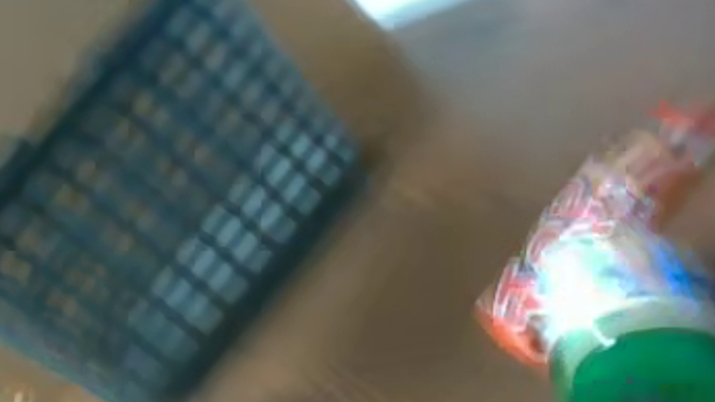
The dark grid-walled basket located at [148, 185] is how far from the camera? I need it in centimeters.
about 56.9cm
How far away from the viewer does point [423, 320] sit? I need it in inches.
about 17.9in
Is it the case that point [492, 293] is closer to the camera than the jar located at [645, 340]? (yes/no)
no
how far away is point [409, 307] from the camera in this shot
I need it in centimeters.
about 47.4cm
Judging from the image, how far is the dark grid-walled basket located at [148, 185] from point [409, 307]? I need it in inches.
about 9.9in
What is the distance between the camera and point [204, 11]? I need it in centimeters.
about 56.8cm
